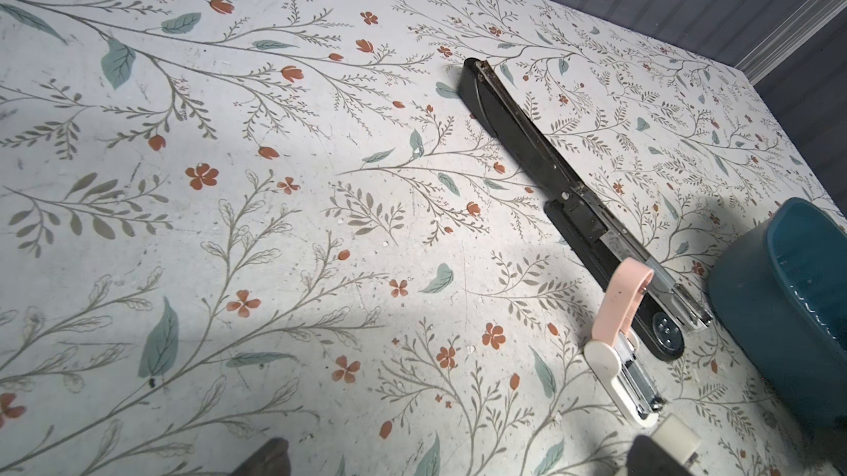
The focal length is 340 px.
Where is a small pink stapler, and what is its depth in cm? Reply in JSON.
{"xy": [611, 348], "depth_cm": 22.3}
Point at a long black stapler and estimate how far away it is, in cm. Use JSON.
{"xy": [597, 236], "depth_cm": 27.2}
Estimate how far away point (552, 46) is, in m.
0.424
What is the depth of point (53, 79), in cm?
19.4
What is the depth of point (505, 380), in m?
0.215
